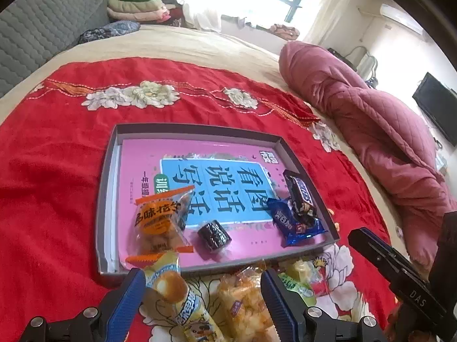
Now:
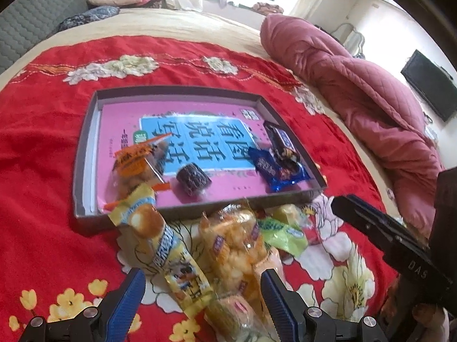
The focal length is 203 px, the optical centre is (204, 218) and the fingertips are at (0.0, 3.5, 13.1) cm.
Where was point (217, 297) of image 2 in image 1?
out of view
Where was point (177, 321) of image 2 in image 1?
out of view
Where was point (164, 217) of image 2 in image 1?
[186, 279]
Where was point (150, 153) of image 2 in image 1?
[174, 212]
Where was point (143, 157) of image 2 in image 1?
[167, 217]
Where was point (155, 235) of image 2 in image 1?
[179, 300]
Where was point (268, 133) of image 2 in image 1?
[287, 181]
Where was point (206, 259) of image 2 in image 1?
[222, 315]
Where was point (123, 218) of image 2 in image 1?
[149, 282]
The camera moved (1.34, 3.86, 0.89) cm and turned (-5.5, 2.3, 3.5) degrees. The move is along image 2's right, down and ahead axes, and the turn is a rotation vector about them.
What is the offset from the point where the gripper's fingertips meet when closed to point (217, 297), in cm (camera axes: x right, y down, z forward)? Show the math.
Same point in image 1: out of view, so can't triangulate
Estimated depth ≈ 14.5 cm
Right of the camera ≈ 0.9 cm
Down from the camera ≈ 6.0 cm
From the fingertips = (right, down, depth) - fingertips = (0.9, 6.0, 14.5) - (0.0, 3.5, 13.1) = (0.9, 2.5, 1.4) cm
Between the fingers? no
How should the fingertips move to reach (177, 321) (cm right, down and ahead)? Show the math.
Same point in image 1: out of view, so can't triangulate
Estimated depth ≈ 15.5 cm
Right of the camera ≈ -2.3 cm
Down from the camera ≈ 8.8 cm
From the fingertips = (right, down, depth) - fingertips = (-2.3, 8.8, 15.5) - (0.0, 3.5, 13.1) = (-2.3, 5.3, 2.4) cm
Between the fingers? no
